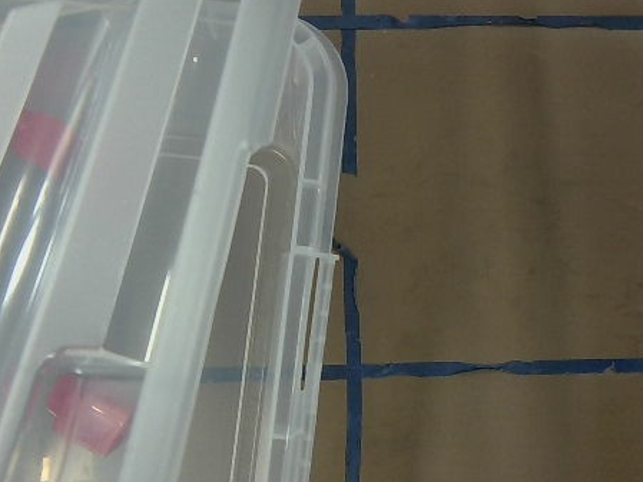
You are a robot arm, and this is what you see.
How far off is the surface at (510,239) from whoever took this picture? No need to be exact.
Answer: approximately 45 cm
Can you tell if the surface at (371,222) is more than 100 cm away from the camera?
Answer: nope
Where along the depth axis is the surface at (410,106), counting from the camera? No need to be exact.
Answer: approximately 46 cm
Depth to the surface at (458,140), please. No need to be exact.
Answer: approximately 46 cm
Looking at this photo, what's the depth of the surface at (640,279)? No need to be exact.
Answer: approximately 45 cm
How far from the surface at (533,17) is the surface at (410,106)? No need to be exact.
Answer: approximately 11 cm
